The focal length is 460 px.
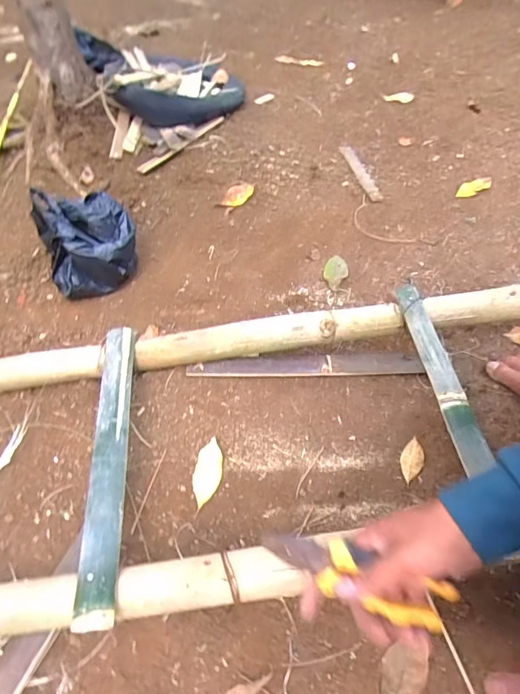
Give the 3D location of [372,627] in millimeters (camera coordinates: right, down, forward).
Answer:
(87, 216, 353)

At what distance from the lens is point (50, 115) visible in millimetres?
1047

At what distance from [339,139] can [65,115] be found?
0.659 meters

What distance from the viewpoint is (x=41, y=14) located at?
95.4cm

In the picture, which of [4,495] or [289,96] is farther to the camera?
[289,96]

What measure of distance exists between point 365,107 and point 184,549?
125.0 centimetres

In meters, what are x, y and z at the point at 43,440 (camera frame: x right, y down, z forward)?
(-0.322, 0.138, 0.680)

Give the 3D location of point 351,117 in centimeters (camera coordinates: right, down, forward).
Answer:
(25.0, -62.7, 125.1)

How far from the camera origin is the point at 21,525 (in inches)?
23.62

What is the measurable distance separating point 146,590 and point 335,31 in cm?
204.3

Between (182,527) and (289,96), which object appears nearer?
(182,527)

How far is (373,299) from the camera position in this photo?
2.672 ft

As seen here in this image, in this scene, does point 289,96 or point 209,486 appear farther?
point 289,96

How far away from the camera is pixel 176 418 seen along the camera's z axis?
678 mm

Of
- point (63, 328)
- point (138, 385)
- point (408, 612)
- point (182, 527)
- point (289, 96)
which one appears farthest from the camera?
point (289, 96)

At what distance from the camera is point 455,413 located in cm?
55.1

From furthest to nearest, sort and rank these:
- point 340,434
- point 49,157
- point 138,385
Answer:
1. point 49,157
2. point 138,385
3. point 340,434

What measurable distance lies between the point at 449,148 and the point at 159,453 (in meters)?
0.996

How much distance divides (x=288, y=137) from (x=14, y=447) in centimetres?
91.5

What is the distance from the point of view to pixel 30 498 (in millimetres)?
625

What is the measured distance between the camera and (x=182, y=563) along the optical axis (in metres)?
0.487

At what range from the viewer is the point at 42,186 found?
101.9cm

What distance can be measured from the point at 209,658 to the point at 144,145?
98.3cm
